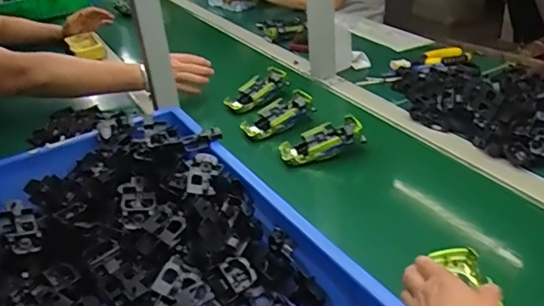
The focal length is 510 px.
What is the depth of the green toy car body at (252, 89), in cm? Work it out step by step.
Endpoints: (232, 111), (284, 70)
Actual span ≈ 12.9 cm
Span in the image = √((284 − 232)² + (111 − 70)²) = 66 px
Distance = focal length × actual span ÷ span in the image = 510 × 12.9 ÷ 66 = 99.7 cm
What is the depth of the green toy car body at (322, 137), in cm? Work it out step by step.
Endpoints: (282, 160), (362, 124)
Actual span ≈ 14.0 cm
Span in the image = √((362 − 282)² + (160 − 124)²) = 88 px
Distance = focal length × actual span ÷ span in the image = 510 × 14.0 ÷ 88 = 81.1 cm
